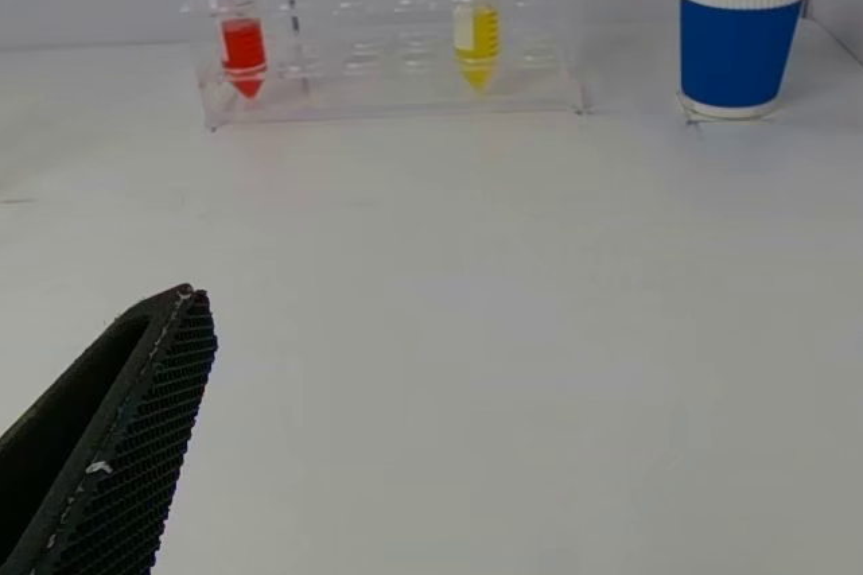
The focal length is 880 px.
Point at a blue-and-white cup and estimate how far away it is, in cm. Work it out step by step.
Location: (735, 72)
Opposite edges: (680, 25), (796, 25)
Span in the image = 796 - 680 = 116 px
True span ~ 6.4 cm
Depth = focal length * true span / span in the image = 880 * 6.4 / 116 = 48.6 cm
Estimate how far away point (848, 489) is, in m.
0.289
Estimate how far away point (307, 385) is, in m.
0.344
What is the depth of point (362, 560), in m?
0.274
